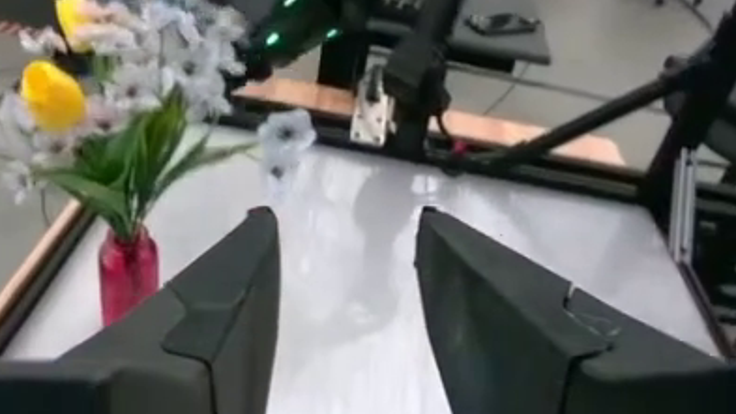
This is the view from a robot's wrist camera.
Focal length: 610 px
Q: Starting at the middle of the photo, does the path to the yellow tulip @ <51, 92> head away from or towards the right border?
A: Away from
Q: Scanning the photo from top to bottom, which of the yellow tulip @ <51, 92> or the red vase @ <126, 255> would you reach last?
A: The red vase
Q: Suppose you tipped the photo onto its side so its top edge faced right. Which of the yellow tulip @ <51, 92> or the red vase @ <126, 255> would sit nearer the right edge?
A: The yellow tulip
